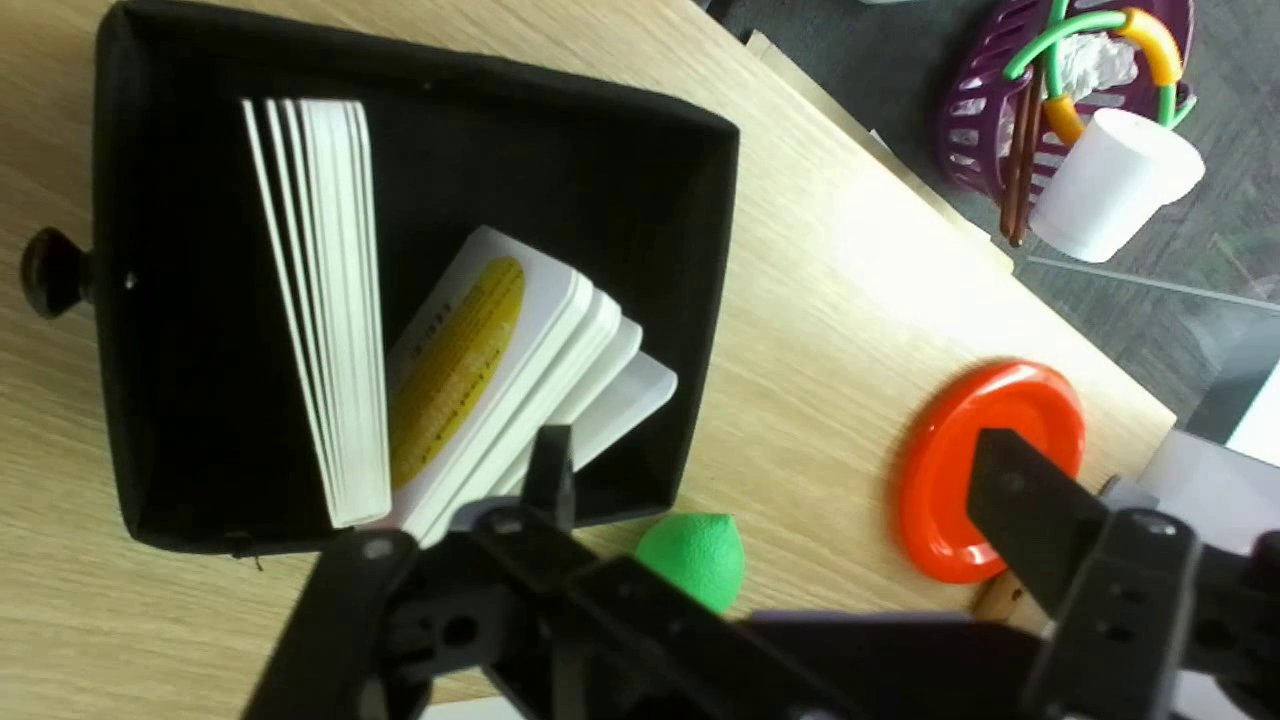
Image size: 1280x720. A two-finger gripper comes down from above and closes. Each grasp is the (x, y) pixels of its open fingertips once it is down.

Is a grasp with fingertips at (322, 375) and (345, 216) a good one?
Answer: No

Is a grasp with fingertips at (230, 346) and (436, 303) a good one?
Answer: Yes

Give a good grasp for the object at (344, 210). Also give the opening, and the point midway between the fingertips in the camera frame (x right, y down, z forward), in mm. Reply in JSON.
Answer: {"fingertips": [[241, 307], [418, 289]], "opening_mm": 40, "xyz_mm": [-75, -16, 181]}

